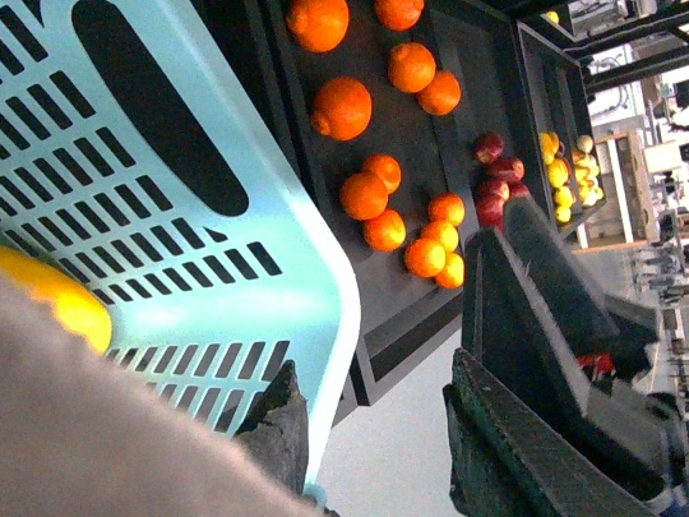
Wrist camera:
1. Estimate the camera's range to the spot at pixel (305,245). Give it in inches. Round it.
9
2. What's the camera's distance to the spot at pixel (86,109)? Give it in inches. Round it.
9
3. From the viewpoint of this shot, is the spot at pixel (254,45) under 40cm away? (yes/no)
no
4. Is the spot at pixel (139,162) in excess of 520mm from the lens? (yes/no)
no
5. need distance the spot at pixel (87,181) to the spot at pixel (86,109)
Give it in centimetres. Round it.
4
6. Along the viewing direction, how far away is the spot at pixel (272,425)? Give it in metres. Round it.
0.07
